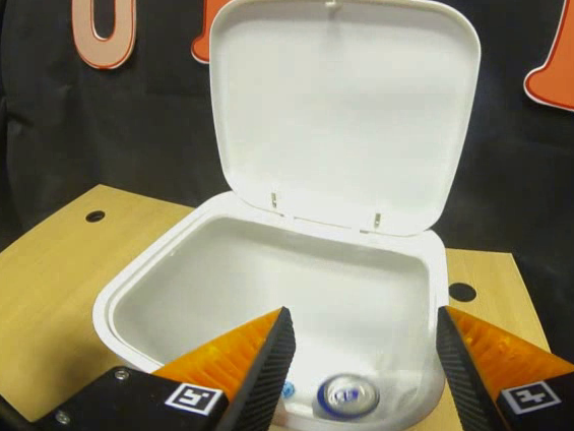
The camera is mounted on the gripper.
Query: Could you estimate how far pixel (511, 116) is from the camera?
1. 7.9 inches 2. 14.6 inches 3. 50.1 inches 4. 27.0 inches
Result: 2
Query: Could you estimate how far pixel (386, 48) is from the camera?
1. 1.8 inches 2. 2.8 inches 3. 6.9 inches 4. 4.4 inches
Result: 3
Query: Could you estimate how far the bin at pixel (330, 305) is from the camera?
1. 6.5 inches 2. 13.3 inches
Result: 2
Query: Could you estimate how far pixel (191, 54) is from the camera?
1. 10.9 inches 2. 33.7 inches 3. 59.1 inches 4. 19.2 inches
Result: 4
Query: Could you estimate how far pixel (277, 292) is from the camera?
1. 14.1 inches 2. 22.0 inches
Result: 1
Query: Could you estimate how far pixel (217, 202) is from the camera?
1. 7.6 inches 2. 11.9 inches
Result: 2
